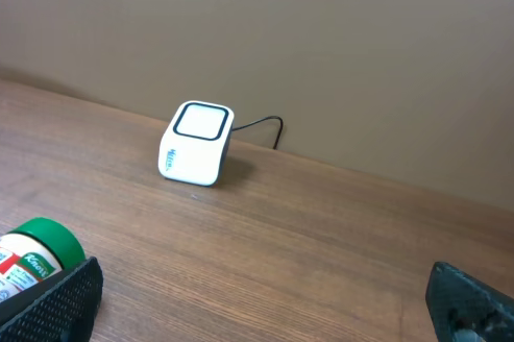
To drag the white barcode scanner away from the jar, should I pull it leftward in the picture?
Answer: No
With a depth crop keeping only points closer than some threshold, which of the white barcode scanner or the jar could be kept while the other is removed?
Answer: The jar
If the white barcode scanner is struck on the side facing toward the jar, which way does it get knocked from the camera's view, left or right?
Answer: Right
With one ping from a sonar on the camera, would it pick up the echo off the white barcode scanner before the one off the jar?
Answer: No
